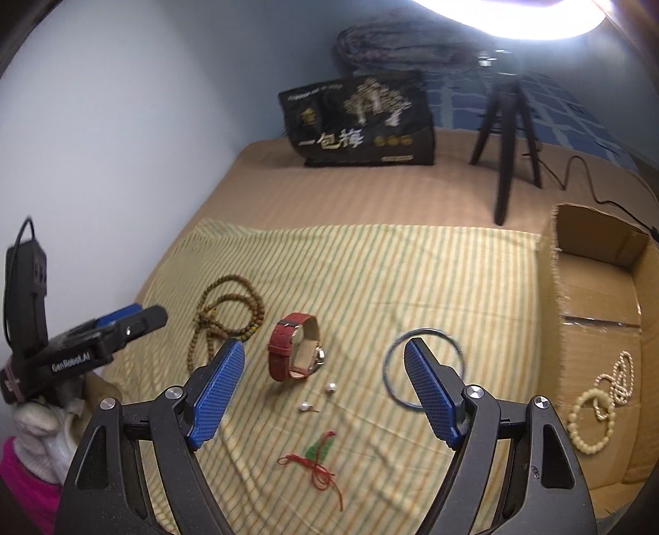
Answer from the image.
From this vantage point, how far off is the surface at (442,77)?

Around 0.625 m

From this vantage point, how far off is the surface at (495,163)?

Around 0.297 m

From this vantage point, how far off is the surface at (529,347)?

Around 0.156 m

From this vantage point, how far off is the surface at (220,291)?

Around 0.313 m

